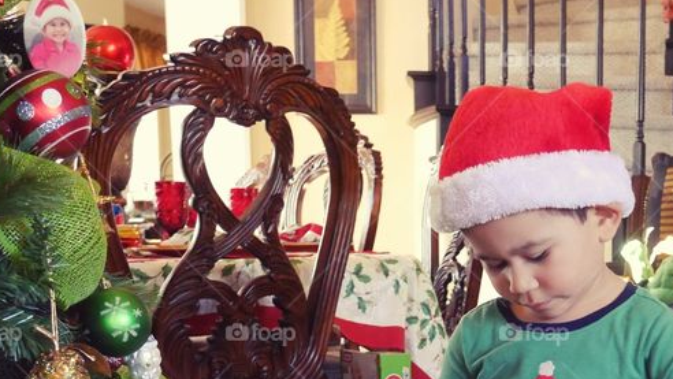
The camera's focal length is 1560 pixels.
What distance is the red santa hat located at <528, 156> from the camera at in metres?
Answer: 2.14
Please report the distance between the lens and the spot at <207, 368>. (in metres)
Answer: 2.85
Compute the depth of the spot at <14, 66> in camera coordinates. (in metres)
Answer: 2.25
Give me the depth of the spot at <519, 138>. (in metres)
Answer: 2.15
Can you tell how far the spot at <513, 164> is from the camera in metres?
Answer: 2.13
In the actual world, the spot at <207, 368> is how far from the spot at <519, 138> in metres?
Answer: 0.95
